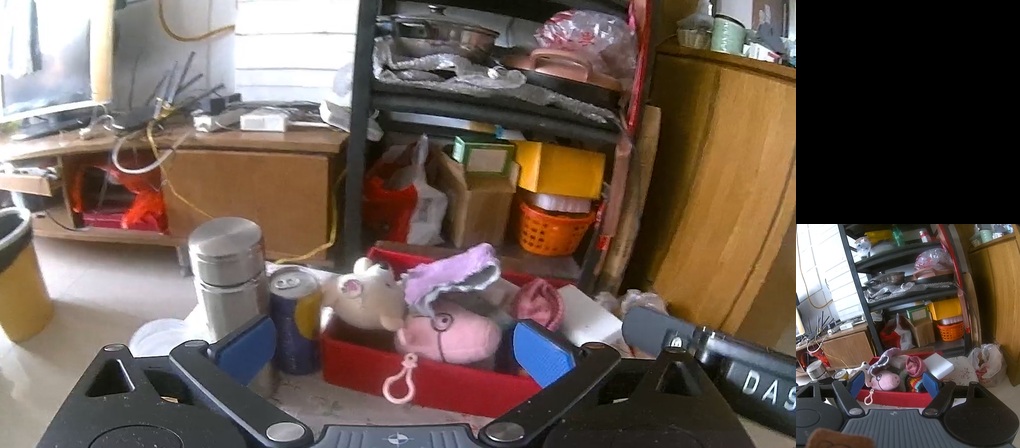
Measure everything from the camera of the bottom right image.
Q: how wide the pink pig plush at (x=886, y=380) is?
A: about 59 mm
Q: Could you tell me the width of the pink knitted hat at (x=916, y=366)?
A: about 52 mm
